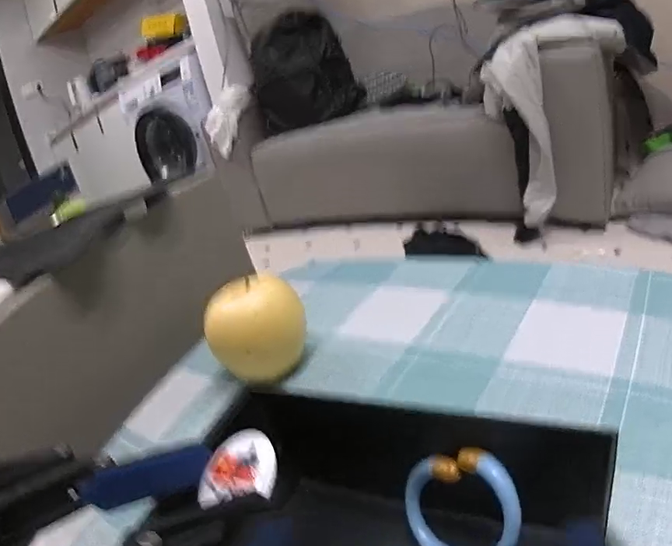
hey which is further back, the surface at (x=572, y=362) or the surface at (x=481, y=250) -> the surface at (x=481, y=250)
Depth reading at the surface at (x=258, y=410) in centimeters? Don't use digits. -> twenty-three centimetres
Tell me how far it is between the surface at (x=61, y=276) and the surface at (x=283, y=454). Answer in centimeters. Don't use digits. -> twenty-eight centimetres
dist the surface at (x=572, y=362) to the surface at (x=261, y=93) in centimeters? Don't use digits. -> one hundred fifty-six centimetres
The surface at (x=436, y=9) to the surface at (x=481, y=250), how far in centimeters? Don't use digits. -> one hundred centimetres
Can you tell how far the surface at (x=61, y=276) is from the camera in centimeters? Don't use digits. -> thirty-eight centimetres
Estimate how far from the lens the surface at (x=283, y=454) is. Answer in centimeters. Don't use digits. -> twenty-four centimetres
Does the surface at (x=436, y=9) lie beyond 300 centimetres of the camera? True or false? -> false
